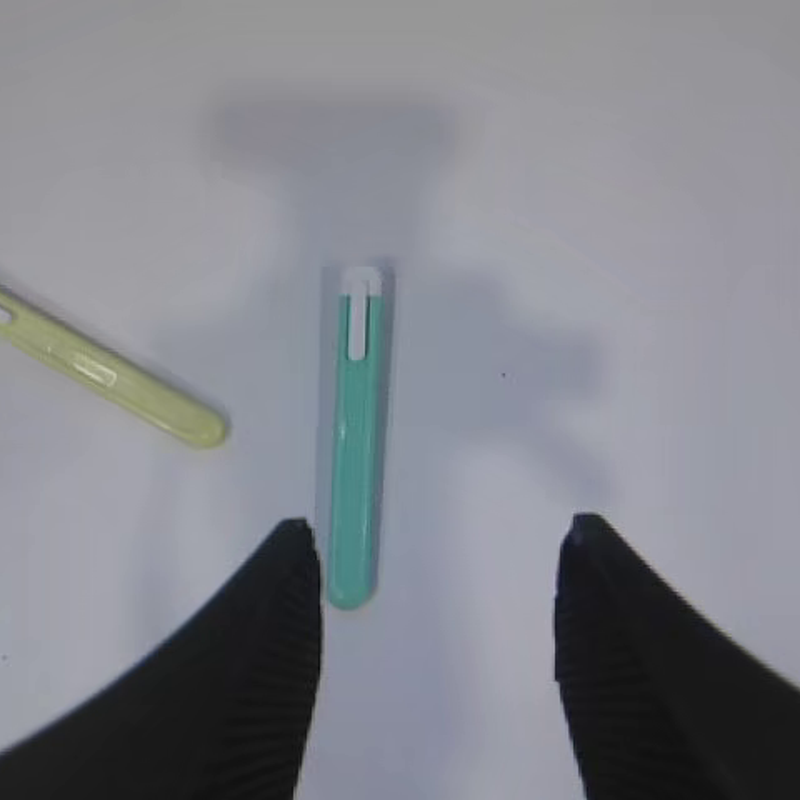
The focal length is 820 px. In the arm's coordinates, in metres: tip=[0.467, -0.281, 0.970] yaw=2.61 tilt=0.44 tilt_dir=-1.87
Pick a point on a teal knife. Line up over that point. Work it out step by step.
Teal knife: at (357, 434)
Spot straight below the gripper: (476, 436)
Error right in the image ≈ -0.044 m
Error up in the image ≈ 0.001 m
Image right, in the arm's axes = (cos(yaw), sin(yaw)) = (cos(2.61), sin(2.61)) = (-0.862, 0.507)
Image up, in the arm's axes = (-sin(yaw), cos(yaw)) = (-0.507, -0.862)
Move = error right * image right + error up * image up = -0.044 * (-0.862, 0.507) + 0.001 * (-0.507, -0.862) = (0.037, -0.023) m
New position = tip + move = (0.467, -0.281) + (0.037, -0.023) = (0.504, -0.304) m
Length of the move = sqrt(0.037^2 + (-0.023)^2) = 0.044 m
Lined up before the move (within 0.02 m)? 0.044 >= 0.02, so no
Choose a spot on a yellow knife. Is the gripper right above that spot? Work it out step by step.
Yellow knife: at (80, 357)
Spot straight below the gripper: (476, 436)
Error right in the image ≈ -0.150 m
Error up in the image ≈ 0.030 m
Image right, in the arm's axes = (cos(yaw), sin(yaw)) = (cos(2.61), sin(2.61)) = (-0.862, 0.507)
Image up, in the arm's axes = (-sin(yaw), cos(yaw)) = (-0.507, -0.862)
Move = error right * image right + error up * image up = -0.150 * (-0.862, 0.507) + 0.030 * (-0.507, -0.862) = (0.114, -0.102) m
New position = tip + move = (0.467, -0.281) + (0.114, -0.102) = (0.581, -0.383) m
Length of the move = sqrt(0.114^2 + (-0.102)^2) = 0.153 m
Lined up (within 0.02 m)? 0.153 >= 0.02, so no
